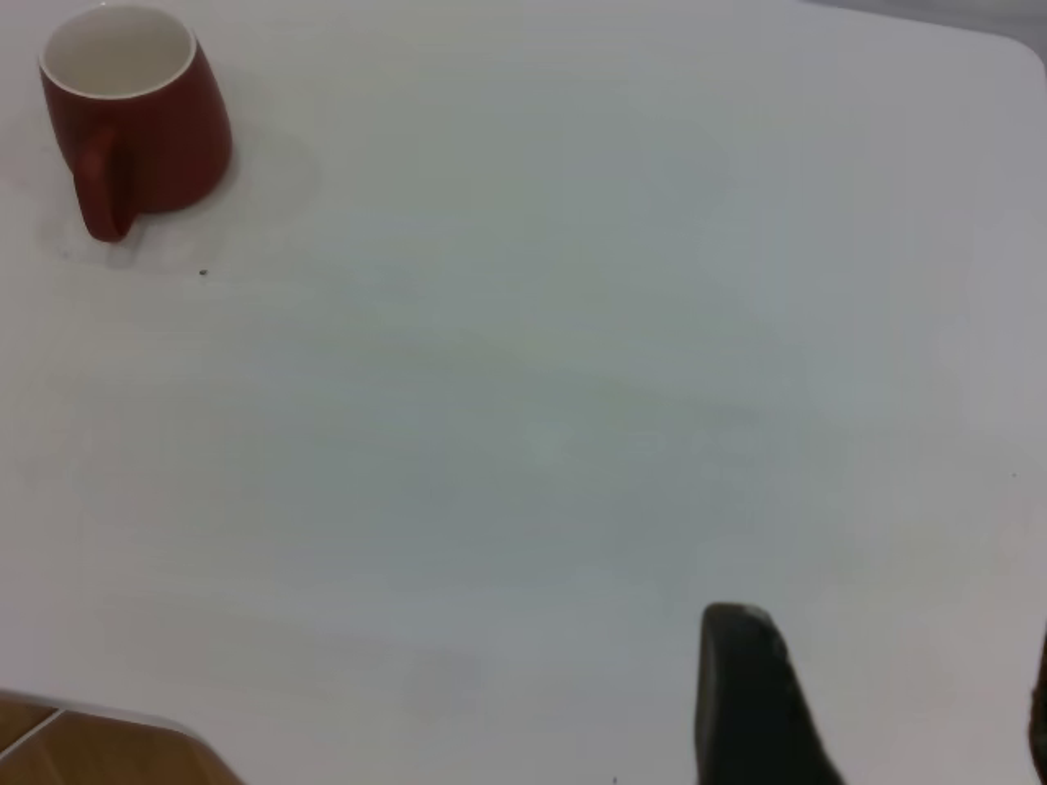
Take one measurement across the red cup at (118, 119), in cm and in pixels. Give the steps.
Real size ≈ 8.9 cm
Edges: (57, 140), (216, 86)
Apparent size = sqrt((216 - 57)^2 + (140 - 86)^2) = 168 px
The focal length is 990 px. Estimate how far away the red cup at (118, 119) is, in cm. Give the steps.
Depth = focal length * real size / apparent size = 990 * 8.9 / 168 = 52.4 cm
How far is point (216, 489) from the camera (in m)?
0.488
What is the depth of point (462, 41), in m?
0.666
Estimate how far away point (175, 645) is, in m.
0.448
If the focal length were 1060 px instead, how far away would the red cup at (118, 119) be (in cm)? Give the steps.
Depth = focal length * real size / apparent size = 1060 * 8.9 / 168 = 56.2 cm
